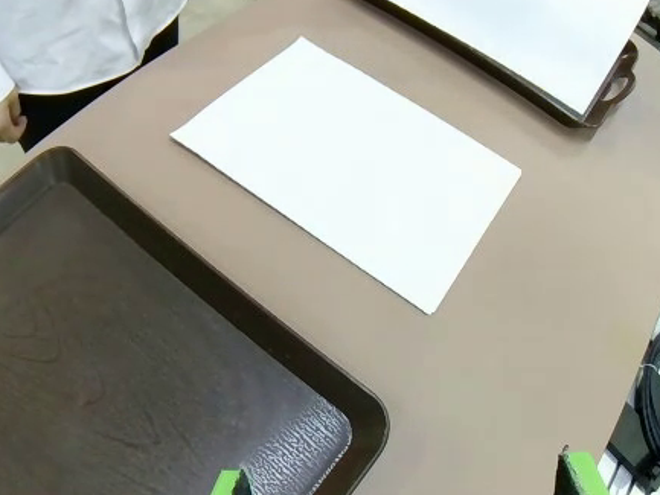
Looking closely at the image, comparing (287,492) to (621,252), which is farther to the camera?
(621,252)

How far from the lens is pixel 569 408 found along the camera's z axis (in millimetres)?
438

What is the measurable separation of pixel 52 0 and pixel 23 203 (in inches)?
11.32

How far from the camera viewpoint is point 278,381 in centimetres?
40.7

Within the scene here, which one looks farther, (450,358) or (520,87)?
(520,87)

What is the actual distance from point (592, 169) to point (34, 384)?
0.612 metres

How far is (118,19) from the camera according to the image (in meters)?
0.637

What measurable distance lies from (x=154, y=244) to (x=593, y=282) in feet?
1.369

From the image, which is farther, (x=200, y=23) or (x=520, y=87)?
(x=200, y=23)

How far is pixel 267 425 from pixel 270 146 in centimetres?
26.6

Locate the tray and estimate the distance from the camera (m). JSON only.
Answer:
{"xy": [87, 370], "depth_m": 0.387}

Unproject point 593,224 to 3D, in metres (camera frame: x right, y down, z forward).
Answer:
(0.284, -0.029, 0.552)

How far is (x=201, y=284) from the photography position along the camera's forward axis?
0.427 metres

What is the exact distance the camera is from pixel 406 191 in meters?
0.526

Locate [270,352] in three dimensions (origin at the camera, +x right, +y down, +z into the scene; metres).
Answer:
(-0.046, 0.080, 0.416)

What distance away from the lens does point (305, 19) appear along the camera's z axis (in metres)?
0.641

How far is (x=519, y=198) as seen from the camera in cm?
54.8

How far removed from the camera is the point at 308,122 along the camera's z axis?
550 millimetres
